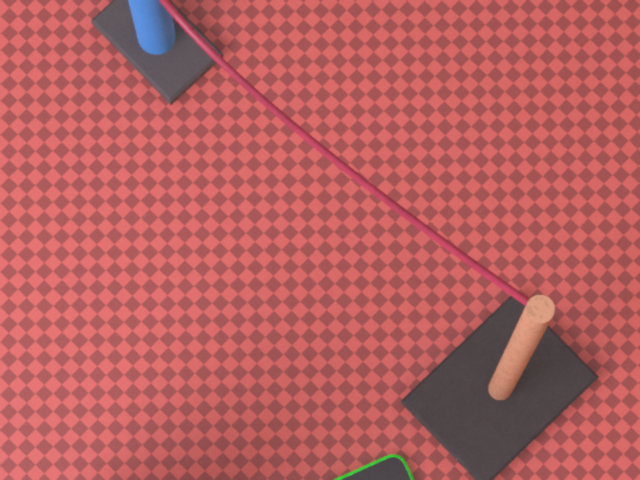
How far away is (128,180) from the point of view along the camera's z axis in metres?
2.057

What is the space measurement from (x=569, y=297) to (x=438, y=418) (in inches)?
5.26

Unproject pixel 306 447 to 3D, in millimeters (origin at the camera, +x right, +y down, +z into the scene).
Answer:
(-10, 150, 2022)

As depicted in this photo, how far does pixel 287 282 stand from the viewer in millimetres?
2044

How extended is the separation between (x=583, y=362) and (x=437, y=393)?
108 mm

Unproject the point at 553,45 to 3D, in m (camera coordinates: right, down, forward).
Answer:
(0.174, -0.145, 2.077)

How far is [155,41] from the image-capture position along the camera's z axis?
2022 millimetres

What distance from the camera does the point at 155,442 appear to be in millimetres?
2022

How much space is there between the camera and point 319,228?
80.76 inches

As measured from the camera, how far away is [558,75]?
81.60 inches

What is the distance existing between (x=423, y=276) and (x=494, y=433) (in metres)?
0.128

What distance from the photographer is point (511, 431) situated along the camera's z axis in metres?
2.009

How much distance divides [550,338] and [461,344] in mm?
65

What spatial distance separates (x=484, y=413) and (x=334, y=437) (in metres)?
0.110

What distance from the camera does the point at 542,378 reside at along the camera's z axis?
6.615 feet

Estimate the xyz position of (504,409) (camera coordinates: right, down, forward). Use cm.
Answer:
(13.3, 12.2, 201.2)

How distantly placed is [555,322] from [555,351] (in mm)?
28

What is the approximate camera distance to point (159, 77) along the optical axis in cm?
205.6
